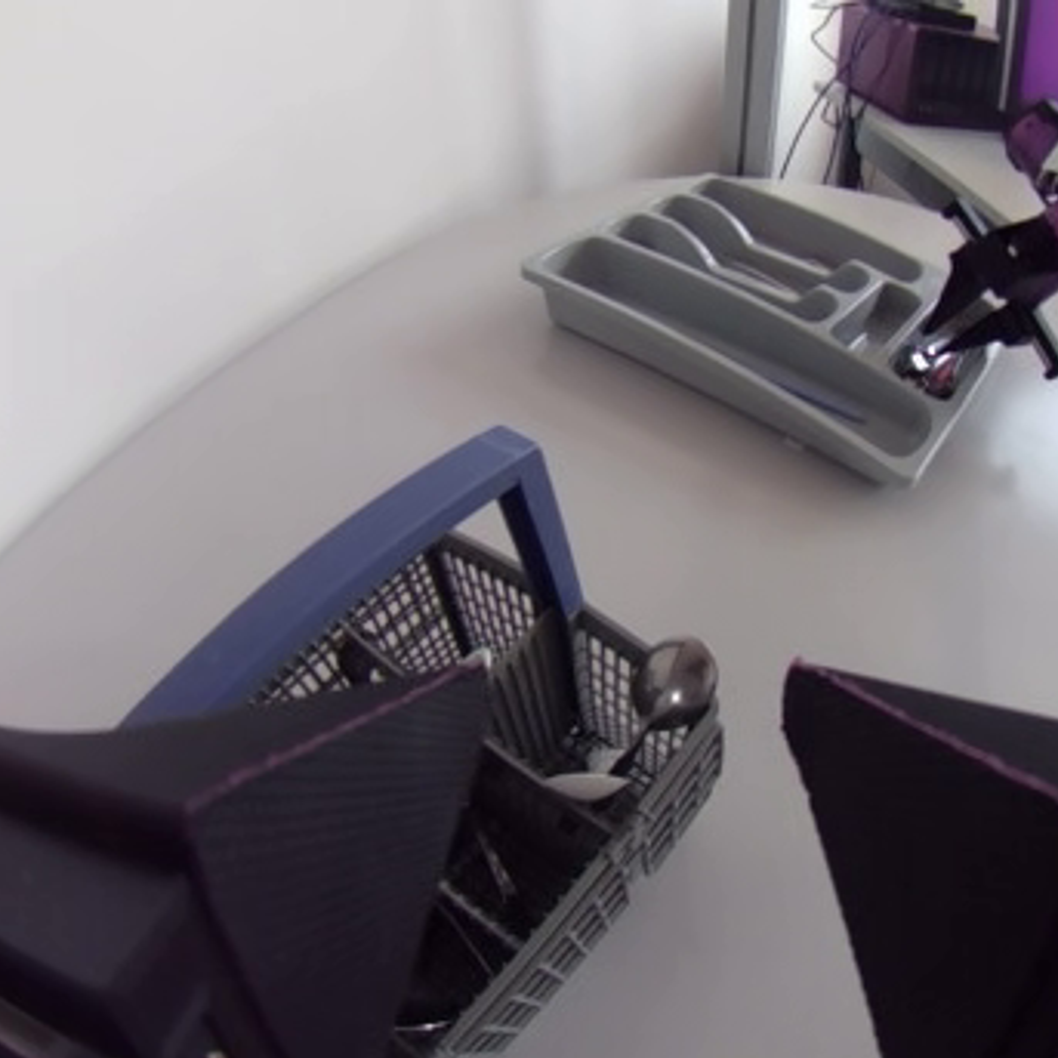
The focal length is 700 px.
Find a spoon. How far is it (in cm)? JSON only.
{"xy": [677, 680], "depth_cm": 23.4}
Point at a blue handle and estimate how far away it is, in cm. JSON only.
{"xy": [491, 467], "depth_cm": 18.3}
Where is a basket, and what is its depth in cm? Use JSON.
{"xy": [414, 599], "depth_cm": 29.8}
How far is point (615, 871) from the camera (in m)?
0.207
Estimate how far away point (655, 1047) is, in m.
0.239
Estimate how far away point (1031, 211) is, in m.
0.841
